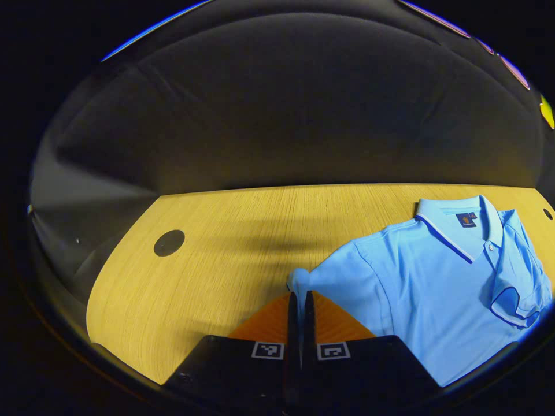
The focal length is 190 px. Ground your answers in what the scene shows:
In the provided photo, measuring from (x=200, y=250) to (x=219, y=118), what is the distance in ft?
0.584

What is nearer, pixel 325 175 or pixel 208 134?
pixel 208 134

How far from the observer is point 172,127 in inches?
7.35

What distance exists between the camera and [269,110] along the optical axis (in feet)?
0.552

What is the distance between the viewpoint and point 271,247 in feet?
0.658

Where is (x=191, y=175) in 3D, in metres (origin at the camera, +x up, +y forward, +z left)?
(0.058, 0.263, 0.137)

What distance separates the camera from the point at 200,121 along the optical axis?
181 millimetres

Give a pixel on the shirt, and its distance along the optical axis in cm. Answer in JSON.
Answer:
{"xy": [431, 289], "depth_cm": 11.8}

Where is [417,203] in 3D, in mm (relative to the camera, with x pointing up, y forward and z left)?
(8, 206, -199)

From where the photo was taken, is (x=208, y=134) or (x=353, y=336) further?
(x=208, y=134)

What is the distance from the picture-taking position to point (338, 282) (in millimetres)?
155

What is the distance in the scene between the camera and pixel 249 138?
20.4cm

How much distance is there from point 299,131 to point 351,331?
0.694ft

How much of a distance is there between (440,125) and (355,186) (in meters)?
0.164

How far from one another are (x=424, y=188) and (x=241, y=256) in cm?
29.3

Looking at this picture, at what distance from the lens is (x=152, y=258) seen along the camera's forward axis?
0.205 meters

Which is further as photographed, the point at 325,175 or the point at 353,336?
the point at 325,175

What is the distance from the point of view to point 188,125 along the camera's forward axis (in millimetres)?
186
